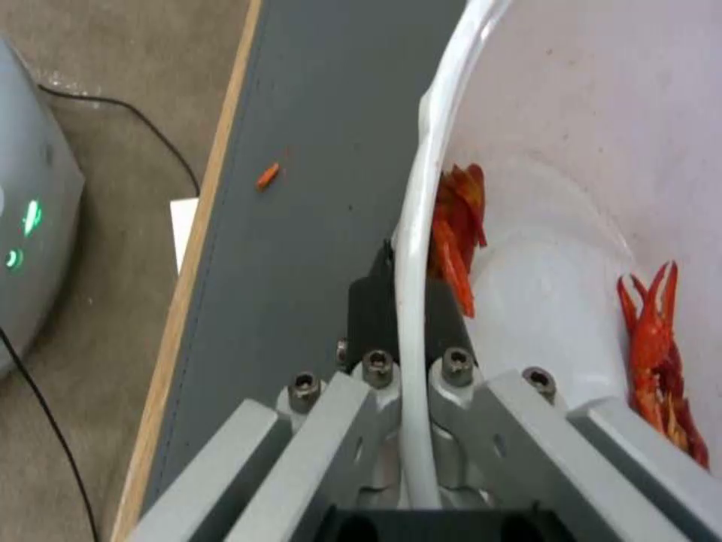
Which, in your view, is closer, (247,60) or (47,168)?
(247,60)

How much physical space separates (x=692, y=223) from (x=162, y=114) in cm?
101.5

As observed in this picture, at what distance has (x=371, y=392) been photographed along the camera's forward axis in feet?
0.263

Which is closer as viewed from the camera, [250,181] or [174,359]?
[174,359]

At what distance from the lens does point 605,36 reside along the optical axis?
152 mm

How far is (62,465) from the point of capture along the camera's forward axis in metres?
0.700

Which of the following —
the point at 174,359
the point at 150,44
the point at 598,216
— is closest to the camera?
the point at 174,359

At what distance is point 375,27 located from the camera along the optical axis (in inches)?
8.28

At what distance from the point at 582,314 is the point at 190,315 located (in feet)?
0.607

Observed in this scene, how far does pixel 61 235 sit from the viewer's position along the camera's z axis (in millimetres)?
698

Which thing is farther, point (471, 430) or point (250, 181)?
point (250, 181)

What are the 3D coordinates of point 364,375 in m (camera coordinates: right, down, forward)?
(0.001, 0.019, 0.090)

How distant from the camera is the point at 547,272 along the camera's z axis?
18.4 centimetres

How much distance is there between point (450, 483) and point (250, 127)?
0.141 meters

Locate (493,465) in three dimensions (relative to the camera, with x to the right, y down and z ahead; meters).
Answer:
(0.029, 0.032, 0.079)

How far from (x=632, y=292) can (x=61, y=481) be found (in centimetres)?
93.0

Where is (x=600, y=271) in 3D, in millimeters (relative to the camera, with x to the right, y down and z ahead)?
(125, 1, 189)

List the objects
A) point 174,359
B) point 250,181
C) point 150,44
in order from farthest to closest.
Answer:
point 150,44 > point 250,181 > point 174,359

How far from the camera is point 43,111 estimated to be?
66.7 centimetres

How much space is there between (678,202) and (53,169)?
87.6 cm

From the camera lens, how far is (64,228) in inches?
27.65

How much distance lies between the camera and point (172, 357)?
0.457ft

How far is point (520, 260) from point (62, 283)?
90.8cm
